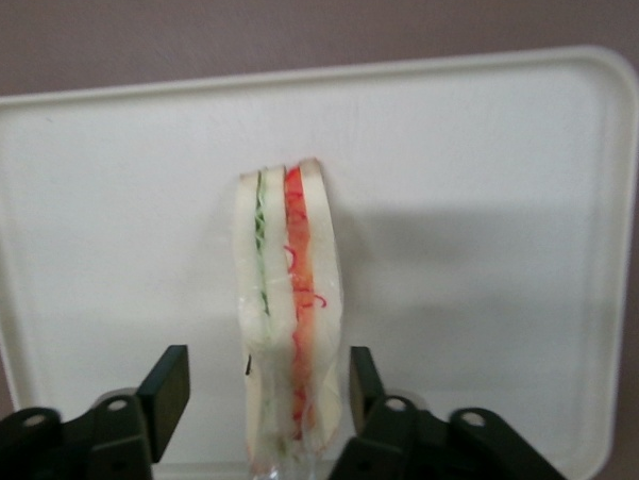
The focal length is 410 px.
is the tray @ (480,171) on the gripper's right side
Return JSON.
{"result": true}
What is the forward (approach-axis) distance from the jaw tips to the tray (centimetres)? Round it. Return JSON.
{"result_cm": 8}
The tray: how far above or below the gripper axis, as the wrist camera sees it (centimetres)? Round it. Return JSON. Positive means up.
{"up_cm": 7}
